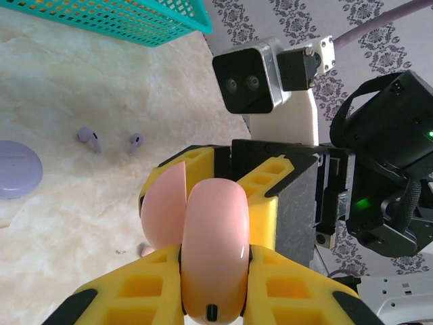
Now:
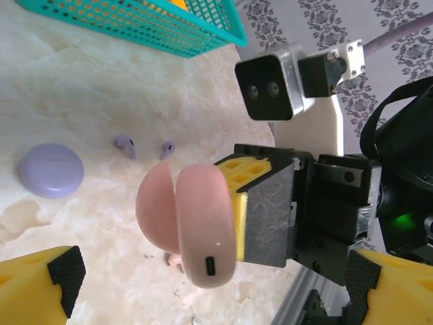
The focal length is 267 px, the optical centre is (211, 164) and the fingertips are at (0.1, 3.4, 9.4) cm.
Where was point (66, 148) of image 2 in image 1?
[21, 145]
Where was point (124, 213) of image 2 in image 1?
[92, 209]
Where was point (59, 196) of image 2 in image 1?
[15, 195]
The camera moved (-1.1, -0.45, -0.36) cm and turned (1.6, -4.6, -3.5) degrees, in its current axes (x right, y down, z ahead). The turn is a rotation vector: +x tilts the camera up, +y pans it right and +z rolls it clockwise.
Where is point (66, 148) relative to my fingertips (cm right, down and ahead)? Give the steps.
In image 1: (21, 145)
Lens distortion: small, but the parallax is too slight for a reliable depth
Estimated depth ≈ 23.9 cm
Right of the camera = (x - centre x) × depth / focal length = (66 - 211) × 23.9 / 267 = -13.0 cm
Down from the camera = (y - centre y) × depth / focal length = (148 - 164) × 23.9 / 267 = -1.4 cm
From the fingertips = (right, down, depth) - fingertips = (-13.0, -1.4, 23.9) - (0.1, 3.4, 9.4) = (-13.1, -4.8, 14.5) cm
Would closing now pinch that exact spot? no
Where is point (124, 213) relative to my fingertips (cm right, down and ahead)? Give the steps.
In image 1: (92, 209)
Lens distortion: small, but the parallax is too slight for a reliable depth
Estimated depth ≈ 28.5 cm
Right of the camera = (x - centre x) × depth / focal length = (124 - 211) × 28.5 / 267 = -9.3 cm
Down from the camera = (y - centre y) × depth / focal length = (213 - 164) × 28.5 / 267 = 5.2 cm
From the fingertips = (right, down, depth) - fingertips = (-9.3, 5.2, 28.5) - (0.1, 3.4, 9.4) = (-9.4, 1.8, 19.1) cm
Would closing now pinch that exact spot? no
